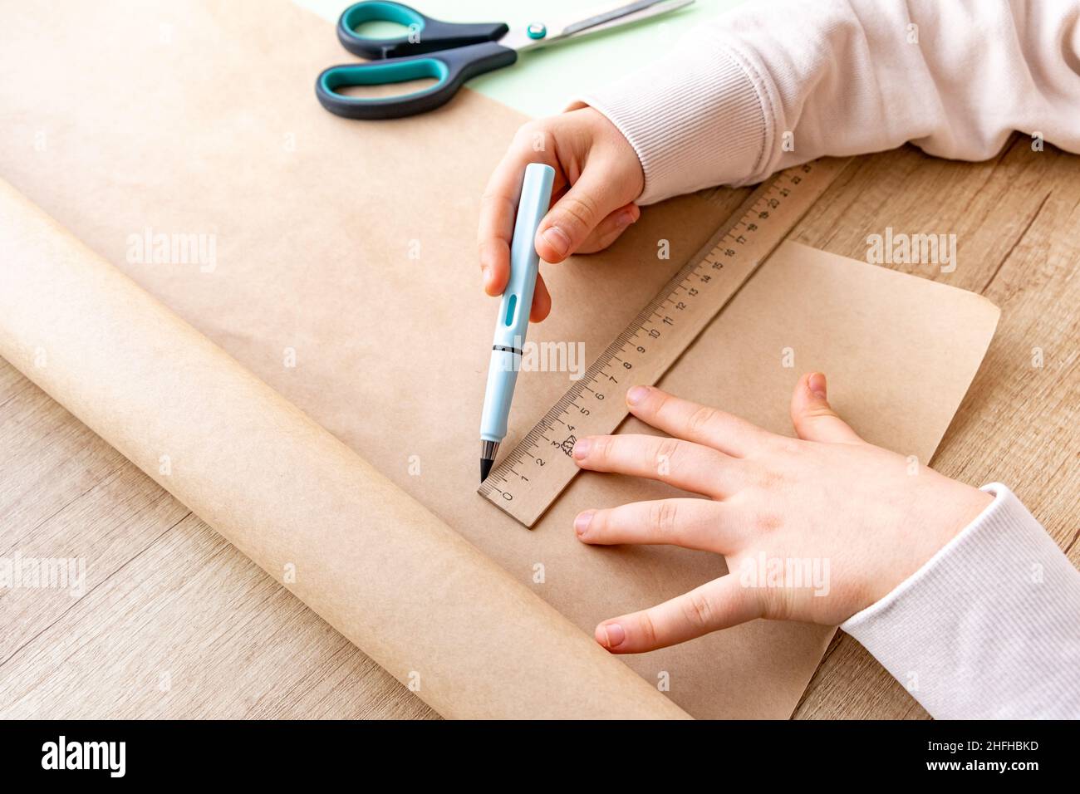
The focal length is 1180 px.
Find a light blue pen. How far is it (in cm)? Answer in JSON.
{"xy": [514, 312], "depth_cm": 47.2}
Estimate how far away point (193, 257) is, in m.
0.517
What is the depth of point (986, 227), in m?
0.529
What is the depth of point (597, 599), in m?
0.439
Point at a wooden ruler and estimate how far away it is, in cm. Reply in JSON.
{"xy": [654, 340], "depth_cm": 49.7}
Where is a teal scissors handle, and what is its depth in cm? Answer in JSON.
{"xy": [404, 71], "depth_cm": 57.6}
